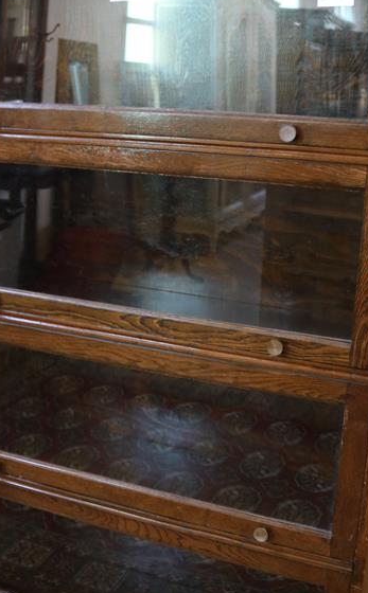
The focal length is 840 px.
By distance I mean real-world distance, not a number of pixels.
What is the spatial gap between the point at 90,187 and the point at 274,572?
801 mm

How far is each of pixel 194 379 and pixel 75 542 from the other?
527 mm

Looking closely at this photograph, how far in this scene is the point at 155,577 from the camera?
173cm

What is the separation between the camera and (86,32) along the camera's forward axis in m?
1.50

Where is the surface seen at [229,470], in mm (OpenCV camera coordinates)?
(87, 335, 1599)

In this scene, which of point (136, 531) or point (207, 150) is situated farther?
point (136, 531)

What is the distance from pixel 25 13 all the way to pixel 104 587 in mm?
1173

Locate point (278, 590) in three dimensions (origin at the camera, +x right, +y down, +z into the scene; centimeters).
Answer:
(18, 57, 160)

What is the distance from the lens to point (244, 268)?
151 centimetres

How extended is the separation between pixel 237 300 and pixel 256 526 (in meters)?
0.42

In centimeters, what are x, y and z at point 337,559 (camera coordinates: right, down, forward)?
(28, 47, 149)

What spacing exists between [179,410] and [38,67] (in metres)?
0.69

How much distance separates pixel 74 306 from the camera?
1595 millimetres

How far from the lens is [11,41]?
1.55m

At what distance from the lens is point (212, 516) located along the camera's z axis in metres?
1.58

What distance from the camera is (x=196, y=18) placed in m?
1.41

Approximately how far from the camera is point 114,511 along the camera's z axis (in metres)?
1.67

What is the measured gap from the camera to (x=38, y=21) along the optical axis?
5.03ft

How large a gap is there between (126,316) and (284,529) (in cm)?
49
